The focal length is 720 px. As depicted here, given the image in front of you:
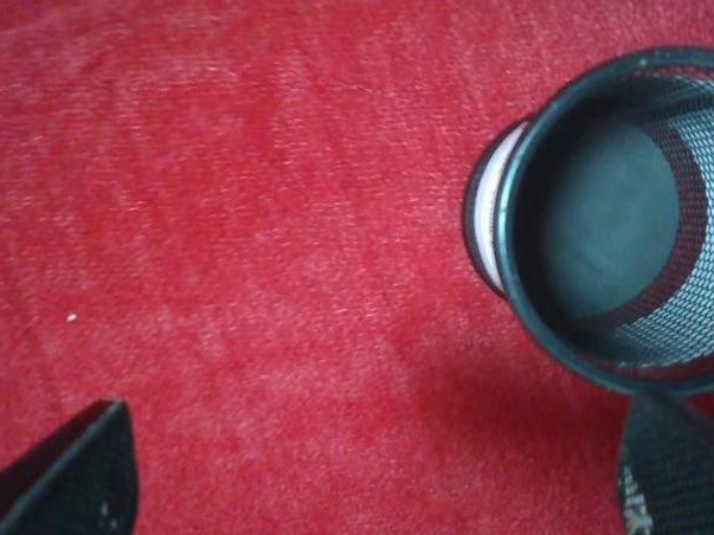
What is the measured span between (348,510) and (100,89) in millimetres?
188

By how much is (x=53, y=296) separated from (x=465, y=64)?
17.9 centimetres

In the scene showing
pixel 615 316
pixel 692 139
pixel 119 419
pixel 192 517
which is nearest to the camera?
pixel 119 419

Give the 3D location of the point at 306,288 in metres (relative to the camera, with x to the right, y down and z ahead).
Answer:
(-0.020, 0.008, 0.277)

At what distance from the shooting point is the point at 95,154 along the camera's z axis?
273 millimetres

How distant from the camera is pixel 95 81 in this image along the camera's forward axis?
271 millimetres

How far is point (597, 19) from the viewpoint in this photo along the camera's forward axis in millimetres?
267

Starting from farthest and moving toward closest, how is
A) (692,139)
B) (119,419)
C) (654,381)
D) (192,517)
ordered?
(192,517) → (692,139) → (654,381) → (119,419)

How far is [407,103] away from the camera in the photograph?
0.271 metres

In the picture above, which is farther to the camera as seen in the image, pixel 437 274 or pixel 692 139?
pixel 437 274

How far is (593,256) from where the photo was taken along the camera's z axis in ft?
0.871

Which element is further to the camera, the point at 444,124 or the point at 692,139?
the point at 444,124

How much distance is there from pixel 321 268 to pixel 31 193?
0.371ft

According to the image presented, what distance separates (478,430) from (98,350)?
0.494ft

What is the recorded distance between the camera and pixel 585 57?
0.268 metres

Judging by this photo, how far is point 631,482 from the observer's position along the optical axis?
4.12 inches

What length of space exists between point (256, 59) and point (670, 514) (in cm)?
22.2

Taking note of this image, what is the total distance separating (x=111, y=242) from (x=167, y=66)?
0.228 feet

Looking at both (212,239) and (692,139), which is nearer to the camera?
(692,139)

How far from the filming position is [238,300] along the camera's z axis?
0.278 metres

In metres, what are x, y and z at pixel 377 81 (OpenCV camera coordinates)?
(0.008, -0.070, 0.270)

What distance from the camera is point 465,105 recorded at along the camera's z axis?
270 mm

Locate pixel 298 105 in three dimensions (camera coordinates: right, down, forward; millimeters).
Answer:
(-22, -61, 271)
